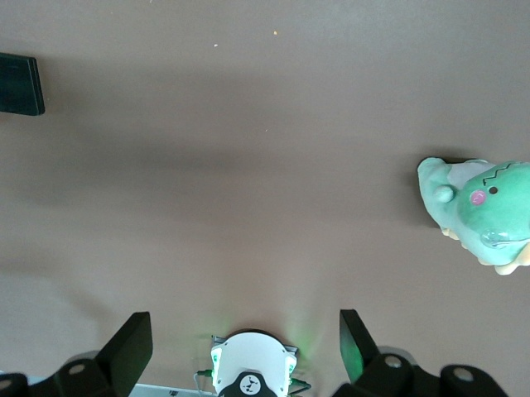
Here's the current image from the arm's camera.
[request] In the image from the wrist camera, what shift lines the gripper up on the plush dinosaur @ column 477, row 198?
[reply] 25.3 centimetres to the right, 3.7 centimetres up
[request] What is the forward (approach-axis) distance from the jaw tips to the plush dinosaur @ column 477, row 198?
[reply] roughly 20.2 centimetres
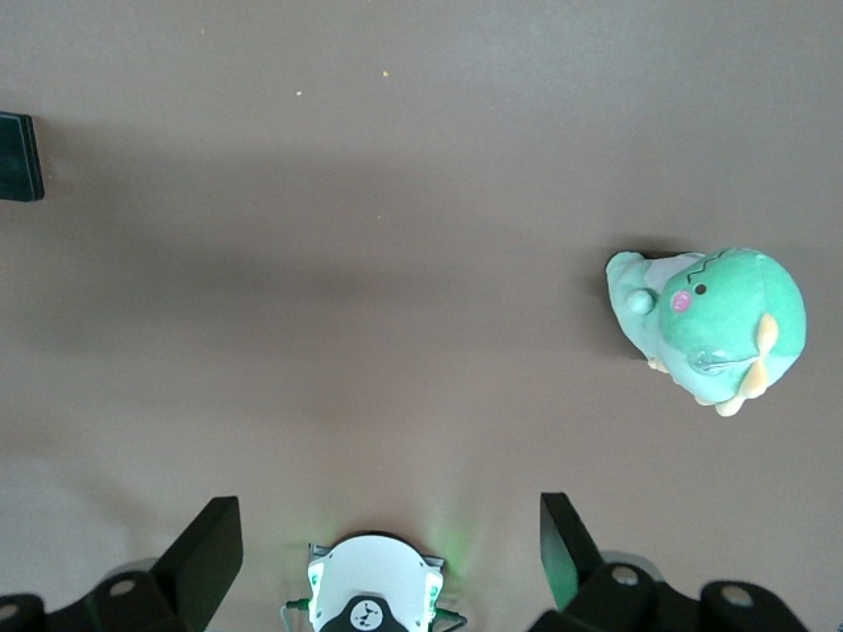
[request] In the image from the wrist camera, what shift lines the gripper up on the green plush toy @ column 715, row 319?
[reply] 22.8 centimetres to the right, 3.4 centimetres up
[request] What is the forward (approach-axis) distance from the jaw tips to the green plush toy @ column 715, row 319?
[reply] roughly 21.4 centimetres
